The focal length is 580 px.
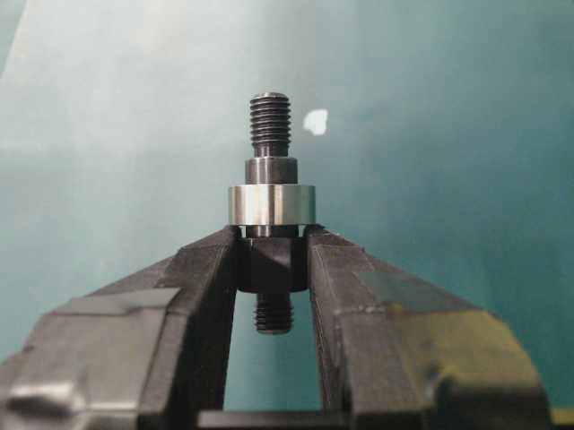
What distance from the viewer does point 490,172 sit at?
0.281 meters

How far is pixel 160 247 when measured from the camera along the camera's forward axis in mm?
269

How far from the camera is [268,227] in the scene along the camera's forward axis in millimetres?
153

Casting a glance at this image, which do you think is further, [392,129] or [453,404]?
[392,129]

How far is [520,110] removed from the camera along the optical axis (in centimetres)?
29.9

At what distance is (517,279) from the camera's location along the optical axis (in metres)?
0.251

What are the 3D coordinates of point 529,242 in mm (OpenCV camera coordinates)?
(110, 8, 260)

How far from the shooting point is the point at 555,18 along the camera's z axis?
333mm

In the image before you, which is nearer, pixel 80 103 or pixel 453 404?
pixel 453 404

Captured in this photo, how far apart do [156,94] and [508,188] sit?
0.189 m

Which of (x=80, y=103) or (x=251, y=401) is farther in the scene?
(x=80, y=103)

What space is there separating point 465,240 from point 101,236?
0.168m

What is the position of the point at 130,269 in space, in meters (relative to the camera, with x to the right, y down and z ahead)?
(-0.069, 0.021, 0.265)

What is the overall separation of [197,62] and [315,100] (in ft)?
0.242

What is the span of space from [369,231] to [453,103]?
91 millimetres

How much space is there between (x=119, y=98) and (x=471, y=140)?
0.188 metres

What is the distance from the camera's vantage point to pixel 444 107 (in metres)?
0.303

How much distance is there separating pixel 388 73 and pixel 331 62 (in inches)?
1.29

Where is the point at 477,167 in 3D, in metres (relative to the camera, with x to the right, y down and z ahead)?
(0.094, -0.027, 0.283)

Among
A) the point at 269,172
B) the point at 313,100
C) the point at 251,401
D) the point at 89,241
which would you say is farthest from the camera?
the point at 313,100

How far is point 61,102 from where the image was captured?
1.054ft

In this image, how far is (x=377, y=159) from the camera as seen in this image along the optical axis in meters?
0.289

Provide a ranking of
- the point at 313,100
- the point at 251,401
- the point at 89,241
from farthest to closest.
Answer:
the point at 313,100 → the point at 89,241 → the point at 251,401
